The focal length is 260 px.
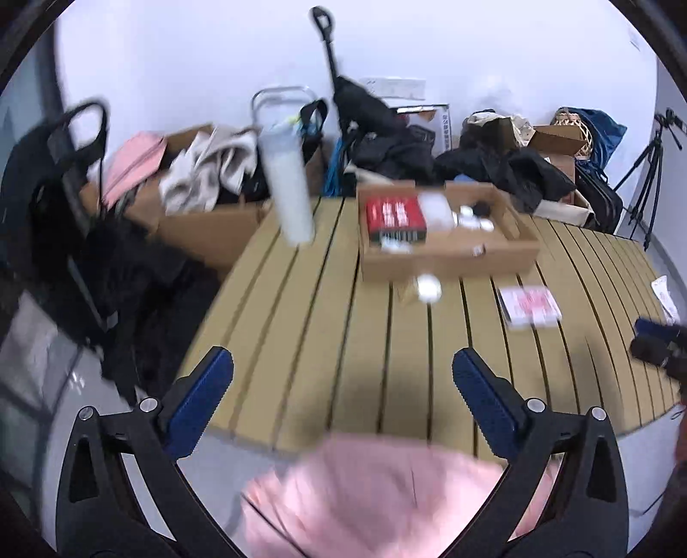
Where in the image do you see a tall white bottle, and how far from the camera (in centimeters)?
(287, 189), 41.1 centimeters

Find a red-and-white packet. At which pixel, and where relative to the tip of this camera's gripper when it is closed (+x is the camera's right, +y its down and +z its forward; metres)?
(530, 304), offset (0.290, 0.013, 0.199)

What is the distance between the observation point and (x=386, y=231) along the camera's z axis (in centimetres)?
45.3

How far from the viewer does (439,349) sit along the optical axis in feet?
1.066

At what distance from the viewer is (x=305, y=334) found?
0.363 metres

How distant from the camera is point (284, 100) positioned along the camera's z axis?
2.964 ft

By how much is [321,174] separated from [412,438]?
0.828m

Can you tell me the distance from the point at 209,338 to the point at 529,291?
0.515 m

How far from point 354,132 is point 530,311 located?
70.5 centimetres

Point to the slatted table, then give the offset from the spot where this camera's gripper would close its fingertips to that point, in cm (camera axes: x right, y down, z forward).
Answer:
(326, 344), offset (-2.0, 6.0, 21.8)

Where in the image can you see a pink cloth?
(386, 498)

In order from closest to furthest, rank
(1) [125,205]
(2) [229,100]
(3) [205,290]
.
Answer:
(3) [205,290] < (1) [125,205] < (2) [229,100]

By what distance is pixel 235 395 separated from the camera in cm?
30.1

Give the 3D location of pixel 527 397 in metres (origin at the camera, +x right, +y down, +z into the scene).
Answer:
(0.242, 0.161, 0.253)

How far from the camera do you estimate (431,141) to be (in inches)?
33.50

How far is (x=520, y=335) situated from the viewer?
31.7 centimetres

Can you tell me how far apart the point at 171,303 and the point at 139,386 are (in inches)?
9.94

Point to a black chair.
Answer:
(68,180)

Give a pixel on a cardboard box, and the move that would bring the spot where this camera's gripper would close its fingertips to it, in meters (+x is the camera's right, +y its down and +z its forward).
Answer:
(446, 256), offset (0.153, -0.059, 0.234)

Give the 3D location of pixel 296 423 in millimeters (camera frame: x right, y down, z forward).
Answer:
(-52, 176, 274)

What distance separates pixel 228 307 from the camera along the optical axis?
0.404m

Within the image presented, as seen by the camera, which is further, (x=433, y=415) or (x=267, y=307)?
(x=267, y=307)

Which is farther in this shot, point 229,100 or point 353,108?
point 229,100
